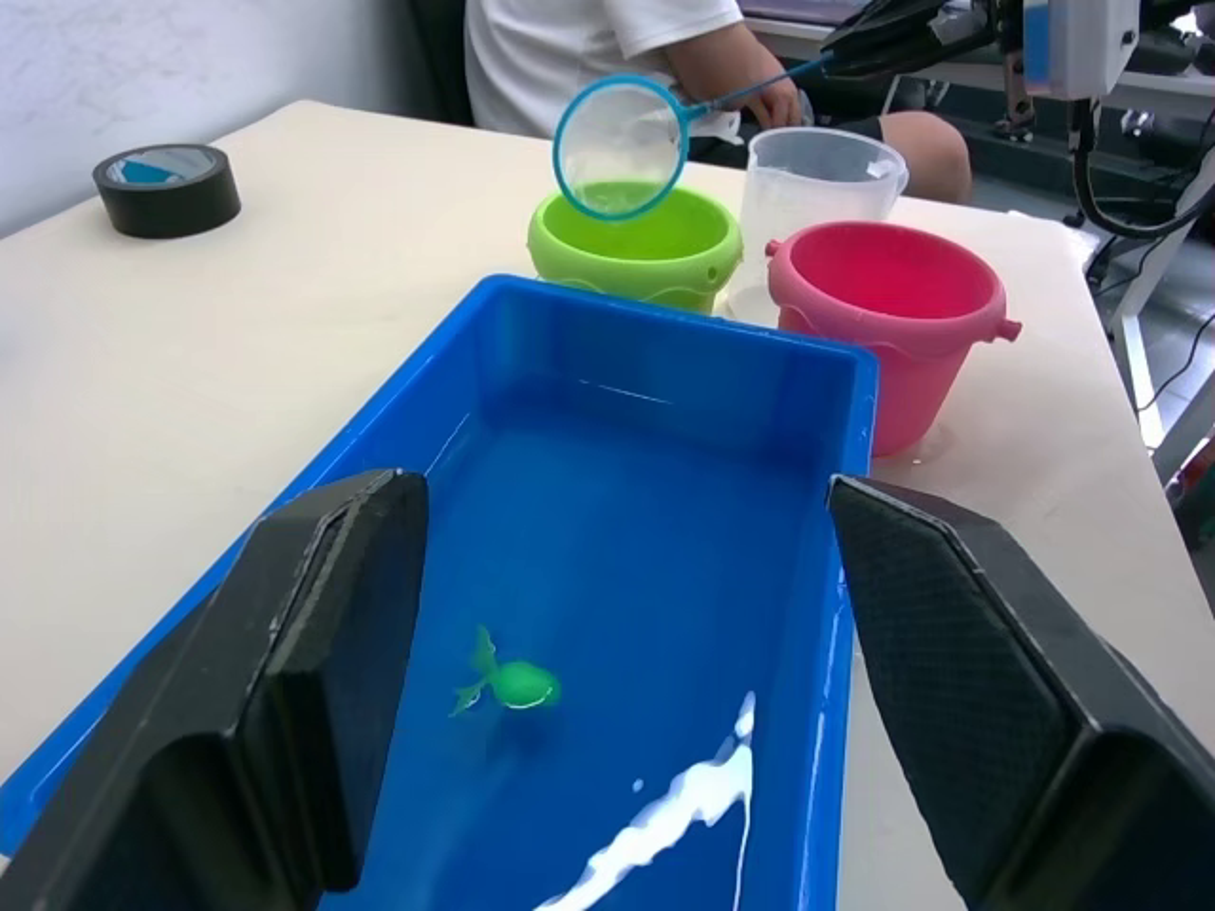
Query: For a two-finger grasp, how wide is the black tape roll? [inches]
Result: 3.5 in
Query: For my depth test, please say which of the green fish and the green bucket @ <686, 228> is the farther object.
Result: the green bucket
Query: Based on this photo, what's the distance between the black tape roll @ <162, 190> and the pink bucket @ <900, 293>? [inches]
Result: 19.6 in
